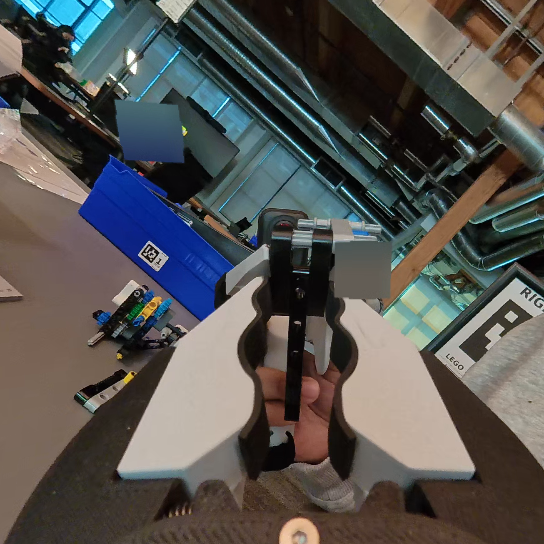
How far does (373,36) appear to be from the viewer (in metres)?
2.76

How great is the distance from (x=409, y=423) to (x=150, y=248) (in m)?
0.54

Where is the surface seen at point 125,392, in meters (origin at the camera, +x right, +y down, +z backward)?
(-0.034, 0.030, -0.081)

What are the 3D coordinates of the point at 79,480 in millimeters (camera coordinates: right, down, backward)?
(-35, 39, -61)

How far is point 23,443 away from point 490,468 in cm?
21.1

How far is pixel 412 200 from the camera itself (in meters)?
4.76

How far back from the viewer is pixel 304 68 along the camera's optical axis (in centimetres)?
498.1

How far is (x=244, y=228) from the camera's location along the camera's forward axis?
4.81 metres

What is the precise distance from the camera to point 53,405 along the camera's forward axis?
8.19 inches

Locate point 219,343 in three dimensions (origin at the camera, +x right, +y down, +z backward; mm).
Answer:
(-14, 21, -95)

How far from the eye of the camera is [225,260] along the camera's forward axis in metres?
0.53

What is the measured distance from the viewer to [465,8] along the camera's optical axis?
113.64 inches

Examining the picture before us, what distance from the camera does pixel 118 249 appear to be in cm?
56.3

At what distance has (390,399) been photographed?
7.2 cm
